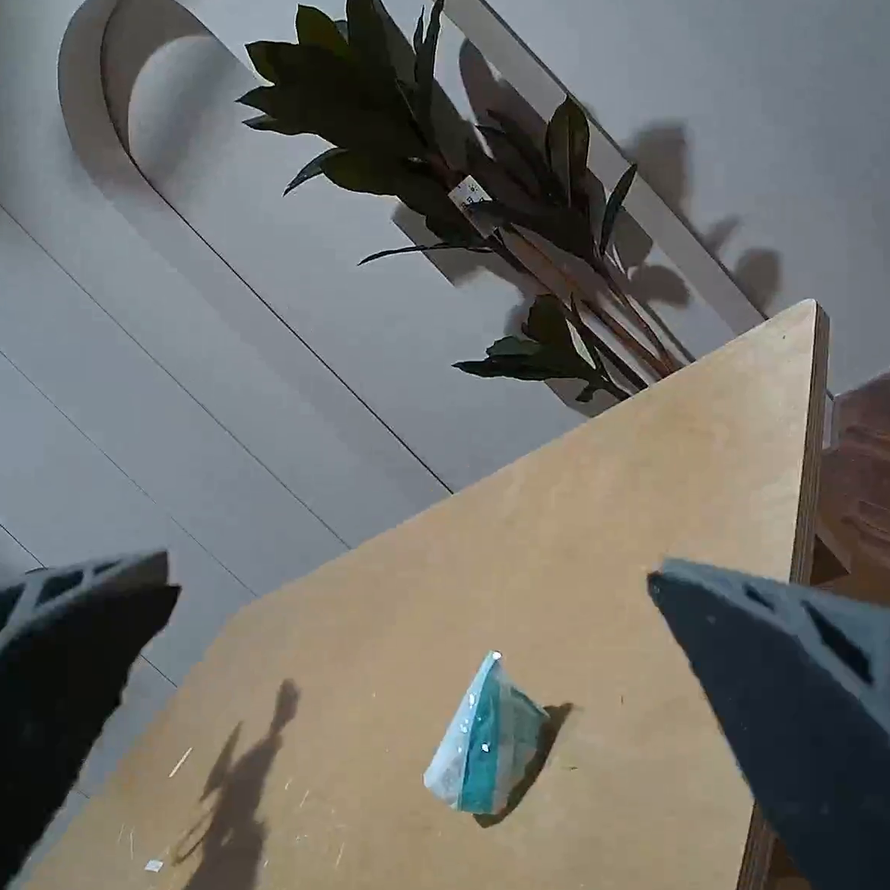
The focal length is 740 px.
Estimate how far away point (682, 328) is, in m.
1.705
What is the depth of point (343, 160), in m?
1.534
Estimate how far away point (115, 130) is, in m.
2.449
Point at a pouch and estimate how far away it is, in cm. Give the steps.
Pixel: (485, 751)
Edge pixels: (458, 810), (522, 690)
Apparent size = √((522 - 458)² + (810 - 690)²) = 136 px
Physical size ≈ 7.4 cm
Distance from the camera = focal length × physical size / apparent size = 740 × 7.4 / 136 = 40.3 cm
